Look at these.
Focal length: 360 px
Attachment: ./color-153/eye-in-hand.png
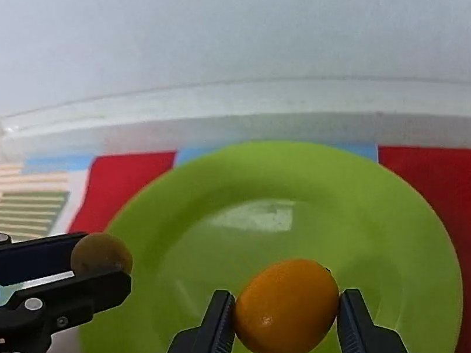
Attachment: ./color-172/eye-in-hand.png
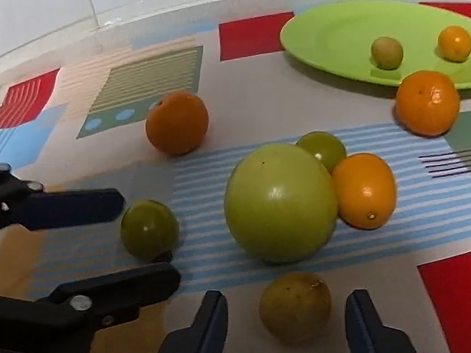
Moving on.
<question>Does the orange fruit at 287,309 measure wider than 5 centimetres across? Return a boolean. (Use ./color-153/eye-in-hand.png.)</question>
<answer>False</answer>
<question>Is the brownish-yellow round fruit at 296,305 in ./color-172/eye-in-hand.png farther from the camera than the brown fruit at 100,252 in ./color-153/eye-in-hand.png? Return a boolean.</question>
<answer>False</answer>
